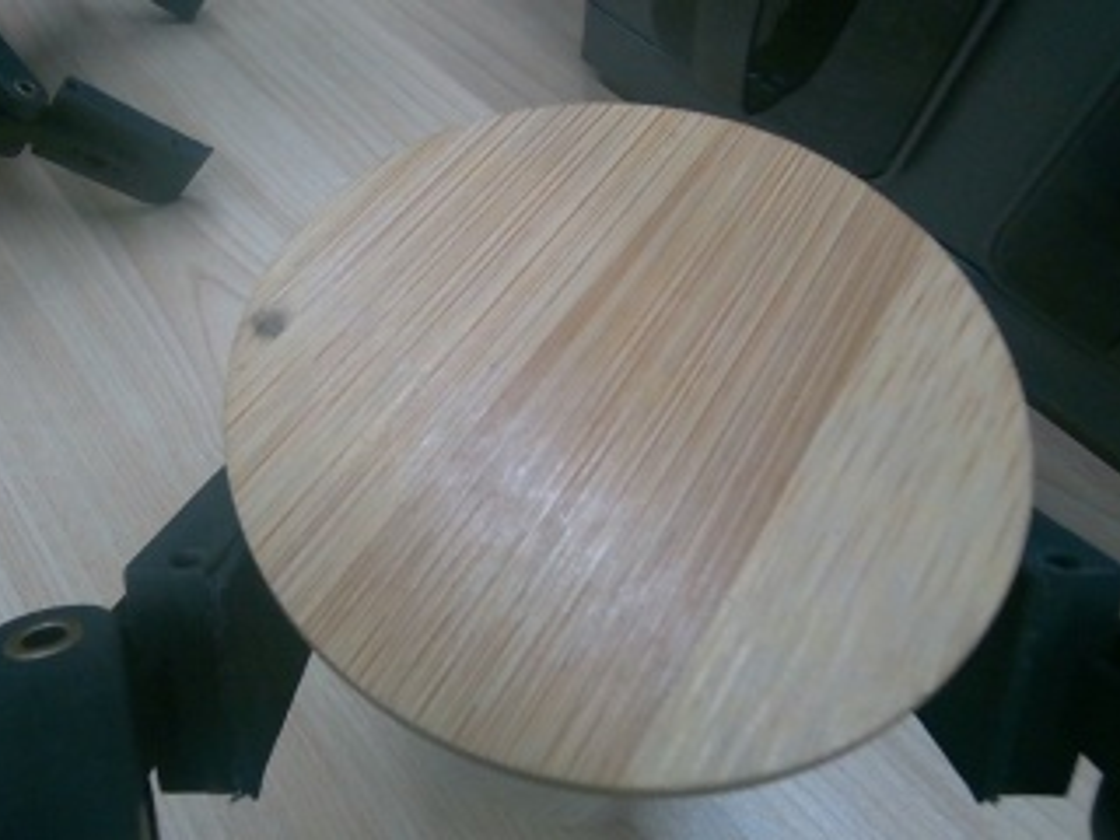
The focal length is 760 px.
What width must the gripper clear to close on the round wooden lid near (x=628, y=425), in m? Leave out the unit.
0.054
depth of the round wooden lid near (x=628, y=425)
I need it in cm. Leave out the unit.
5.2
